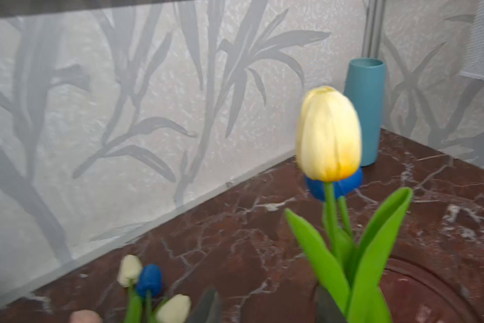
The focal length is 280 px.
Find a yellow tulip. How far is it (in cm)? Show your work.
Pixel: (329, 129)
Opposite edges: (328, 86), (328, 181)
Size in the image = 181 − 86 = 95 px
Real size ≈ 4.3 cm
Distance = focal length × real size ÷ size in the image = 280 × 4.3 ÷ 95 = 12.7 cm
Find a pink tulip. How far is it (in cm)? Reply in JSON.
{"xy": [84, 320], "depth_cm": 35.1}
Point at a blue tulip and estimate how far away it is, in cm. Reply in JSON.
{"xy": [150, 281], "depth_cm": 40.0}
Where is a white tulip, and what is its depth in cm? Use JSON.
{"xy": [173, 313], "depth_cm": 35.3}
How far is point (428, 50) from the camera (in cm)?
69.1
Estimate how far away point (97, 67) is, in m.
0.415
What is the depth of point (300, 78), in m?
0.689
